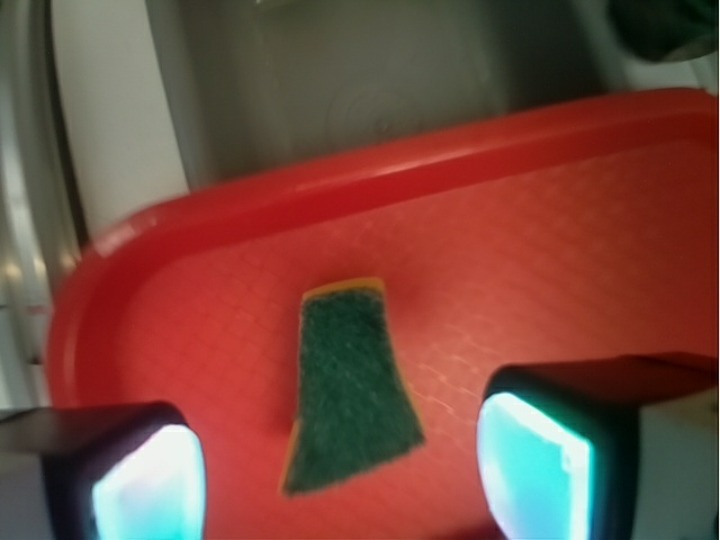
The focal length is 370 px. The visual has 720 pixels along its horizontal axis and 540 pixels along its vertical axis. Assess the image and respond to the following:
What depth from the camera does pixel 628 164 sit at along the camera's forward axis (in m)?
0.13

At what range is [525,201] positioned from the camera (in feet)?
0.43

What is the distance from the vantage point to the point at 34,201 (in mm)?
140

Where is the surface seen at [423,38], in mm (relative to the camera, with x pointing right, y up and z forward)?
(31, 91, 139)

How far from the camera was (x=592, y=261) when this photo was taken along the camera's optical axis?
130mm

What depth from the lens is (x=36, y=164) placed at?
141 mm

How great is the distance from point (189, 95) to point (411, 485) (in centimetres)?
17.0

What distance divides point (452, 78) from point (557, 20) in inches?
1.97

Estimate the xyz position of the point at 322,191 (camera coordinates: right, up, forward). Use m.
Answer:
(-0.006, 0.027, 0.118)

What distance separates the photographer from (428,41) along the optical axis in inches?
5.45

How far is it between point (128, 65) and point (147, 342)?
11.0 cm

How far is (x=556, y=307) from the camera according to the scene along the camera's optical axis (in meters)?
0.13

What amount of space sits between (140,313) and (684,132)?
21.3 centimetres

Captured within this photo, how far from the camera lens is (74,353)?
0.12m
